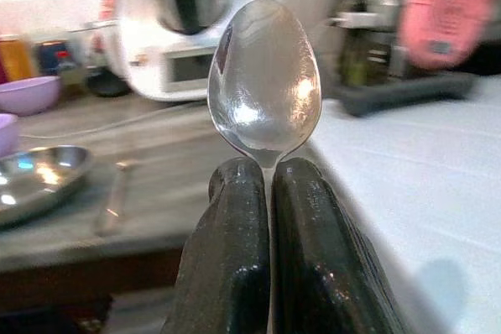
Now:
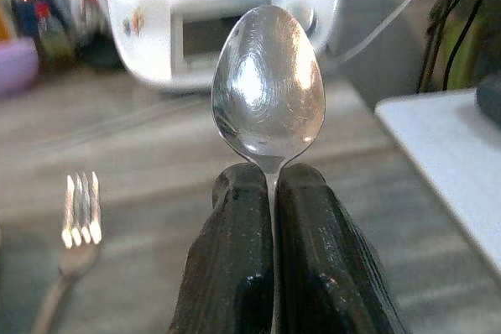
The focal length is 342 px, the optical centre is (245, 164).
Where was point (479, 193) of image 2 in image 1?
[321, 131]
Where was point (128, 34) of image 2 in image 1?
[132, 67]
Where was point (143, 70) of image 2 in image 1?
[144, 90]
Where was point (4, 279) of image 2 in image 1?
[97, 170]
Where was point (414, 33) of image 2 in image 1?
[326, 74]
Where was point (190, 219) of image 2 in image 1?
[185, 147]
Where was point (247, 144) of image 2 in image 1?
moved
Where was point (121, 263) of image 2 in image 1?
[155, 161]
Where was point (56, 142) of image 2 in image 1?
[91, 130]
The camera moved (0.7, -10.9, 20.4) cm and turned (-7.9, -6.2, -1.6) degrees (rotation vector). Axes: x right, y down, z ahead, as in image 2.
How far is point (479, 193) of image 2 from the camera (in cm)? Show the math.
Match in image 1: (321, 131)
Lens distortion: small
Without the rotation = (321, 131) rotated by (7.9, 6.2, 1.6) degrees = (365, 83)
Parallax in x = 365 - 479 = -114 px
Pixels from centre = 365 - 245 = 120 px
Depth = (focal length * move right - pixels from centre * move ahead) / parallax = (342 * 0.7 - 120 * 20.4) / (-114) = (239.4 - 2448) / (-114) = -2208.6 / (-114) = 19.4 cm
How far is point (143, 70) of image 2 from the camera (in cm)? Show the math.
Match in image 1: (144, 90)
Lens distortion: small
Without the rotation = (144, 90) rotated by (7.9, 6.2, 1.6) degrees = (183, 39)
Parallax in x = 183 - 143 = 40 px
Pixels from centre = 183 - 245 = -62 px
Depth = (focal length * move right - pixels from centre * move ahead) / parallax = (342 * 0.7 - (-62) * 20.4) / 40 = (239.4 - (-1264.8)) / 40 = 1504.2 / 40 = 37.6 cm
